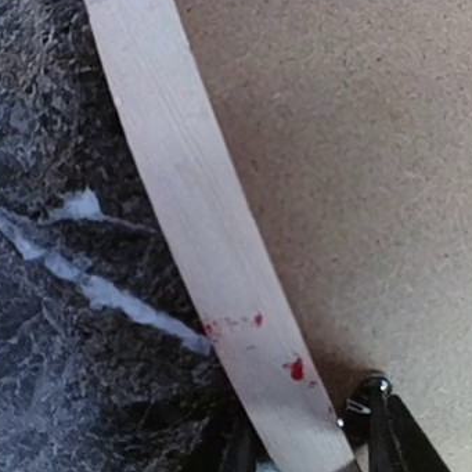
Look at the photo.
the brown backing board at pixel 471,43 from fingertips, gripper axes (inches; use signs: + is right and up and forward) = +1.4, +2.8, +1.5
